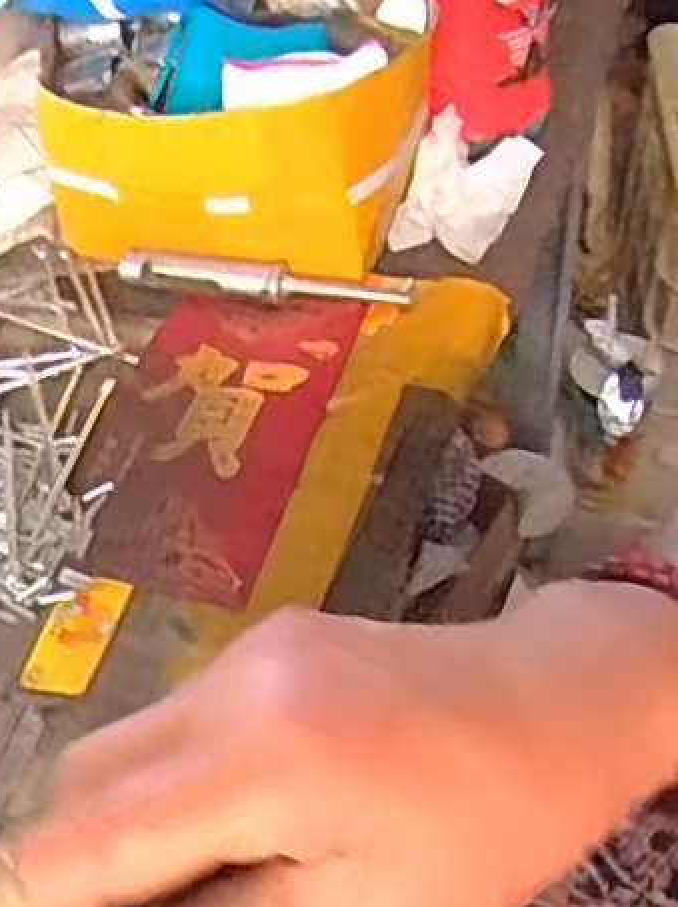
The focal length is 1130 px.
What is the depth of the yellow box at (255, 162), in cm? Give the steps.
Edges: (47, 179), (422, 133)
Physical size parallel to the image plane ≈ 17.0 cm
Size in the image = √((422 - 47)² + (179 - 133)²) = 378 px
Depth = focal length × physical size / size in the image = 1130 × 17.0 / 378 = 50.8 cm
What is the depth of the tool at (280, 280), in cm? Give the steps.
Edges: (116, 267), (412, 297)
Physical size parallel to the image plane ≈ 13.5 cm
Size in the image = √((412 - 116)² + (297 - 267)²) = 298 px
Depth = focal length × physical size / size in the image = 1130 × 13.5 / 298 = 51.2 cm
